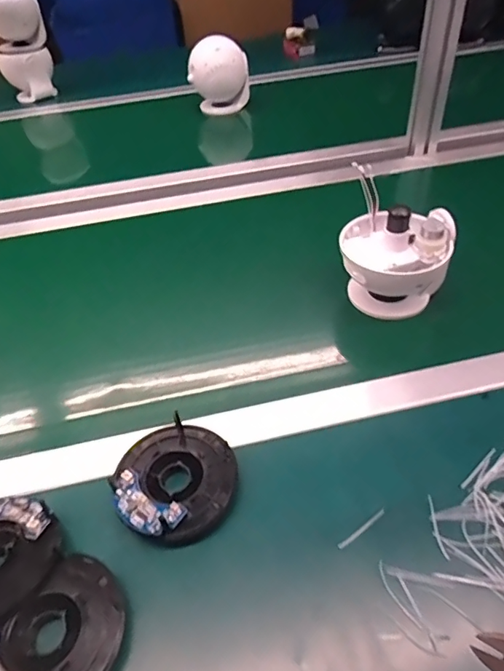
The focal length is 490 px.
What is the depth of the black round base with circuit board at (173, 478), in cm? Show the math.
Edges: (211, 431), (146, 539)
Real size: about 10.5 cm
Apparent size = sqrt((211 - 146)^2 + (539 - 431)^2) = 126 px
Depth = focal length * real size / apparent size = 490 * 10.5 / 126 = 40.8 cm
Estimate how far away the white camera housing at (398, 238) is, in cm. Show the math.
Edges: (368, 165), (369, 316)
Real size: about 16.9 cm
Apparent size = sqrt((369 - 368)^2 + (316 - 165)^2) = 151 px
Depth = focal length * real size / apparent size = 490 * 16.9 / 151 = 54.8 cm
